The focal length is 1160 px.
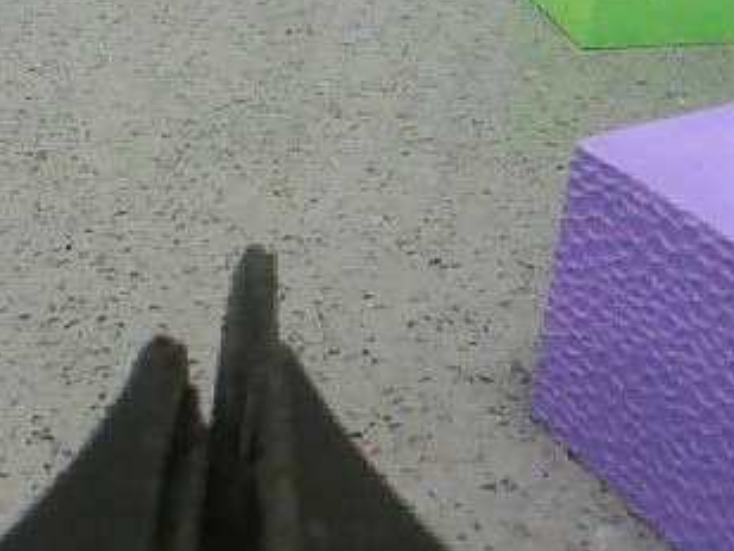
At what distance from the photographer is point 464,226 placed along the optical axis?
0.289 metres

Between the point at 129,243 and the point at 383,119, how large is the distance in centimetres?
9.7

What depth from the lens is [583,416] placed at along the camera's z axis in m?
0.218

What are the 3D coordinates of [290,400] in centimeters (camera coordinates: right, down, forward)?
(-0.7, 1.1, 10.6)

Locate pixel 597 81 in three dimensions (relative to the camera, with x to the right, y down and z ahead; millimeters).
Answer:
(71, -61, 370)

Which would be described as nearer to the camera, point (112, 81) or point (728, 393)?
point (728, 393)

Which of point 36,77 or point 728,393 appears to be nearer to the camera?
point 728,393

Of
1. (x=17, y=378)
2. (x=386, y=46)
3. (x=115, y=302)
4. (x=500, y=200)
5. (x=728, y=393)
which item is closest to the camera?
(x=728, y=393)

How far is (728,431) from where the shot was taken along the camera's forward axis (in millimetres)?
188

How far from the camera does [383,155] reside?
31.8 centimetres

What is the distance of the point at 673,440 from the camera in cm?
19.9

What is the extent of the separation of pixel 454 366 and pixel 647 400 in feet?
0.160

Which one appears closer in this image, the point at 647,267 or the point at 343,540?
the point at 343,540

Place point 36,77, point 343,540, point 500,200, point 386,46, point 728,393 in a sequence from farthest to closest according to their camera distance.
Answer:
point 386,46
point 36,77
point 500,200
point 728,393
point 343,540

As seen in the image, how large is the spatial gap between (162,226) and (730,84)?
7.67 inches

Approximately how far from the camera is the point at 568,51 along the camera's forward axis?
390 mm

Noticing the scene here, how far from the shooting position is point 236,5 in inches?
15.97

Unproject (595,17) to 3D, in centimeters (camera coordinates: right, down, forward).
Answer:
(7.4, -8.5, 38.7)

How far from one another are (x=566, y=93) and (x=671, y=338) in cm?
17.9

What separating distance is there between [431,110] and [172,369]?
0.238 meters

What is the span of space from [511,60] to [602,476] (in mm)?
194

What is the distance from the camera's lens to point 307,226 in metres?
0.283

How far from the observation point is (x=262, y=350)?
11.5 centimetres
